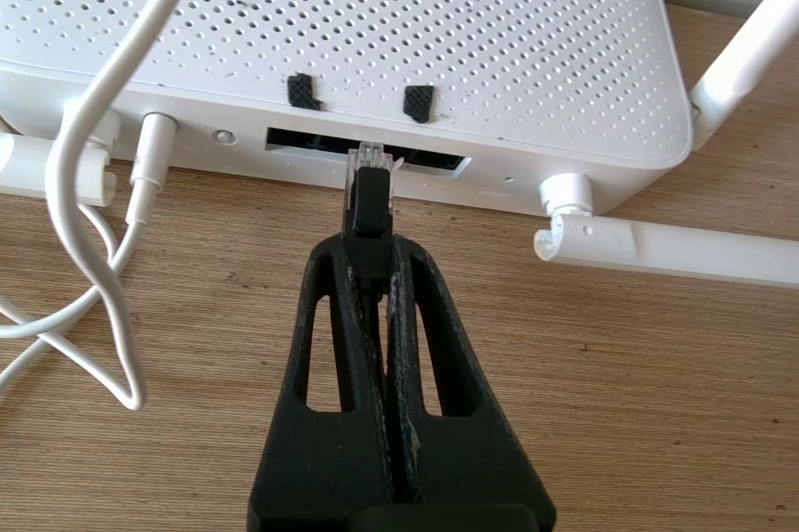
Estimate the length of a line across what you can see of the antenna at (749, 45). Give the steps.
Actual size ~ 1.3 cm
Edges: (736, 34), (770, 64)
Size in pixels = sqrt((770 - 736)**2 + (64 - 34)**2) = 45 px
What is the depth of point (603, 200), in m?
0.166
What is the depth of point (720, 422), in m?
0.162
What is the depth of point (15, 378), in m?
0.134
